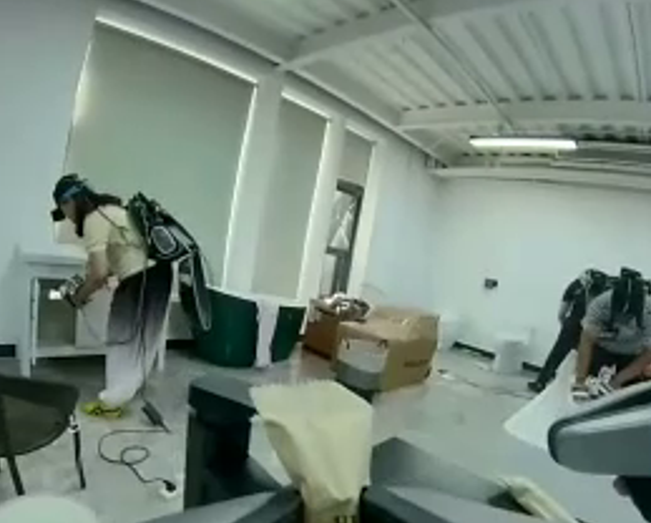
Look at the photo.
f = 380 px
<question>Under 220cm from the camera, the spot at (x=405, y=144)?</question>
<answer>No.</answer>
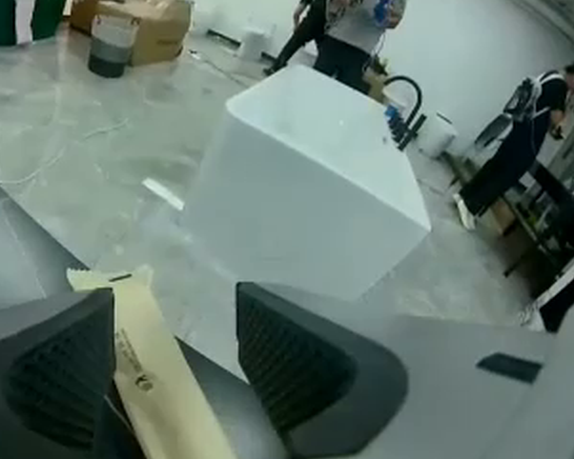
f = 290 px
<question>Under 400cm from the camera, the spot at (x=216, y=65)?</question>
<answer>Yes.</answer>
